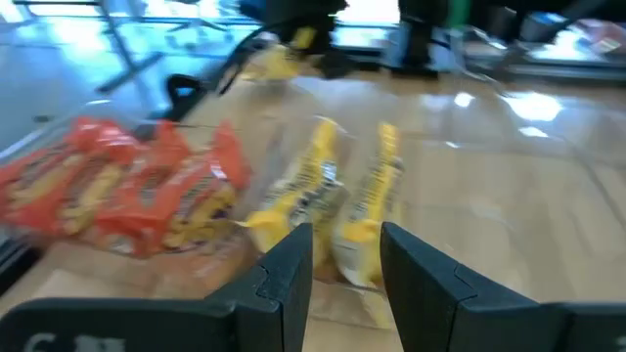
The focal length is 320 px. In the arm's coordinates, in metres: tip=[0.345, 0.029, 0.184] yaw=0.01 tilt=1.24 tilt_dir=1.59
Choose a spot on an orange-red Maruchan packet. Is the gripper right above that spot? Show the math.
Orange-red Maruchan packet: pixel (57, 214)
Where the gripper would land: below the picture
Error right in the picture ~ -0.236 m
Error up in the picture ~ 0.116 m
Picture right, in the arm's axes = (cos(yaw), sin(yaw)) = (cos(0.01), sin(0.01)) = (1.000, 0.010)
Picture up, in the arm's axes = (-sin(yaw), cos(yaw)) = (-0.010, 1.000)
Move = error right * picture right + error up * picture up = -0.236 * (1.000, 0.010) + 0.116 * (-0.010, 1.000) = (-0.237, 0.114) m
Goal = tip + move = (0.345, 0.029) + (-0.237, 0.114) = (0.108, 0.143) m
Distance to move = sqrt((-0.237)**2 + 0.114**2) = 0.263 m
Lined up (within 0.02 m)? 0.263 >= 0.02, so no
